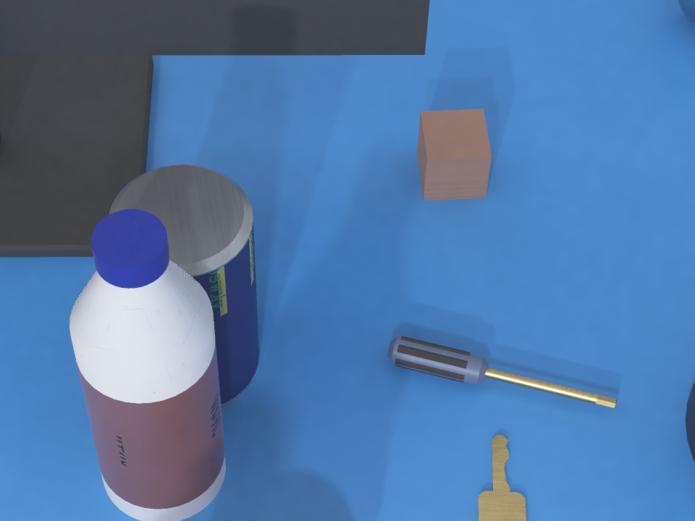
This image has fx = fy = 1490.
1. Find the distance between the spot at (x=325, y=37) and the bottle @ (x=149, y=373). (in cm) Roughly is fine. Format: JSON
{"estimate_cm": 26}
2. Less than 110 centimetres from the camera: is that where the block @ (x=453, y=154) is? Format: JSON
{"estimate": true}
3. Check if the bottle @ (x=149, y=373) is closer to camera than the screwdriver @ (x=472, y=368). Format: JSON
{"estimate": true}
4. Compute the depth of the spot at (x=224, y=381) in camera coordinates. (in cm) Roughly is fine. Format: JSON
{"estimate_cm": 74}
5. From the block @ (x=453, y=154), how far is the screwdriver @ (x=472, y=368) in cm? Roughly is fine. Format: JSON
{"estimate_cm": 13}
